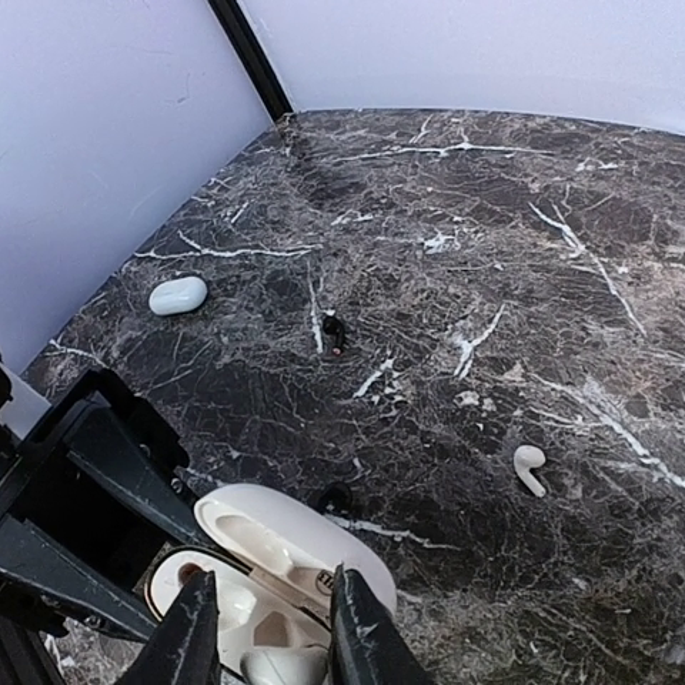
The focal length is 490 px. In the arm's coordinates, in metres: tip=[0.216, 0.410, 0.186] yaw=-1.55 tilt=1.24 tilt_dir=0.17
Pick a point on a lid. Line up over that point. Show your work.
Lid: at (264, 527)
Where the gripper would land: (297, 605)
Error right in the image ≈ -0.001 m
Error up in the image ≈ 0.014 m
Image right, in the arm's axes = (cos(yaw), sin(yaw)) = (cos(-1.55), sin(-1.55)) = (0.021, -1.000)
Image up, in the arm's axes = (-sin(yaw), cos(yaw)) = (1.000, 0.021)
Move = error right · image right + error up · image up = -0.001 · (0.021, -1.000) + 0.014 · (1.000, 0.021) = (0.014, 0.001) m
New position = tip + move = (0.216, 0.410) + (0.014, 0.001) = (0.230, 0.411) m
Distance to move = √(0.014² + 0.001²) = 0.014 m
Lined up to begin with (within 0.02 m)? 0.014 < 0.02, so yes
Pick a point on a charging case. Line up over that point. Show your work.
Charging case: at (274, 595)
Where the gripper would land: (297, 605)
Error right in the image ≈ -0.005 m
Error up in the image ≈ 0.002 m
Image right, in the arm's axes = (cos(yaw), sin(yaw)) = (cos(-1.55), sin(-1.55)) = (0.021, -1.000)
Image up, in the arm's axes = (-sin(yaw), cos(yaw)) = (1.000, 0.021)
Move = error right · image right + error up · image up = -0.005 · (0.021, -1.000) + 0.002 · (1.000, 0.021) = (0.002, 0.005) m
New position = tip + move = (0.216, 0.410) + (0.002, 0.005) = (0.218, 0.415) m
Distance to move = √(0.002² + 0.005²) = 0.005 m
Lined up to begin with (within 0.02 m)? 0.005 < 0.02, so yes
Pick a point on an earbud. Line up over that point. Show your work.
Earbud: at (528, 457)
Where the gripper would land: (297, 605)
Error right in the image ≈ 0.084 m
Error up in the image ≈ 0.096 m
Image right, in the arm's axes = (cos(yaw), sin(yaw)) = (cos(-1.55), sin(-1.55)) = (0.021, -1.000)
Image up, in the arm's axes = (-sin(yaw), cos(yaw)) = (1.000, 0.021)
Move = error right · image right + error up · image up = 0.084 · (0.021, -1.000) + 0.096 · (1.000, 0.021) = (0.098, -0.082) m
New position = tip + move = (0.216, 0.410) + (0.098, -0.082) = (0.314, 0.328) m
Distance to move = √(0.098² + (-0.082)²) = 0.128 m
Lined up to begin with (within 0.02 m)? 0.128 ≥ 0.02, so no
